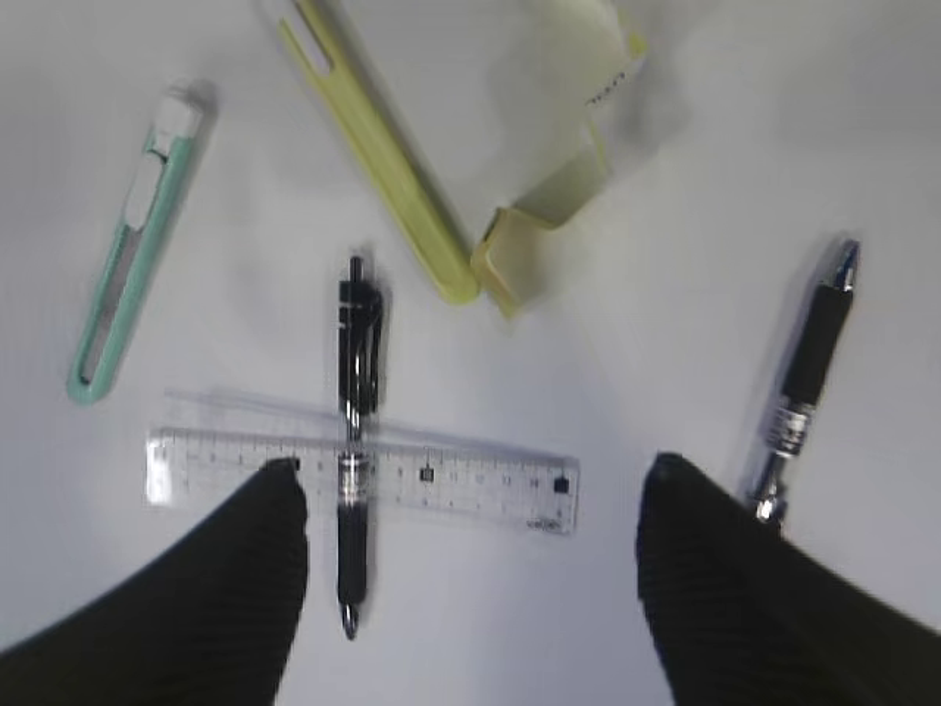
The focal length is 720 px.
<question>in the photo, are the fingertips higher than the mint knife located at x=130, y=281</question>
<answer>no</answer>
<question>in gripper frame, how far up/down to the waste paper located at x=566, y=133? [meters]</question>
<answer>up by 0.030</answer>
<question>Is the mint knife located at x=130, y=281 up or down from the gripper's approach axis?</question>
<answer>down</answer>
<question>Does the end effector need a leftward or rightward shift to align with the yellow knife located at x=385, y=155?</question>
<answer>left</answer>
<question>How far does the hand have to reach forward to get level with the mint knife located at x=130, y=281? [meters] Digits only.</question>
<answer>0.171</answer>
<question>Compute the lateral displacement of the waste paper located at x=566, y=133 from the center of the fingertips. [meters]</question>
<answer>right by 0.038</answer>
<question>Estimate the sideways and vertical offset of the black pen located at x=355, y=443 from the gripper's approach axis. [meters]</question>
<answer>left by 0.040 / down by 0.080</answer>
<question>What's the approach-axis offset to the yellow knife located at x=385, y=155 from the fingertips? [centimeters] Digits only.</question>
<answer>15.7</answer>
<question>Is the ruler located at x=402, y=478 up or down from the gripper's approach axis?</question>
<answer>down</answer>
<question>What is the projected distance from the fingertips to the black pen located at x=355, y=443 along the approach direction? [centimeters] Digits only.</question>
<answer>13.1</answer>
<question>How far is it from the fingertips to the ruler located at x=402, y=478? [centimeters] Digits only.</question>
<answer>15.7</answer>
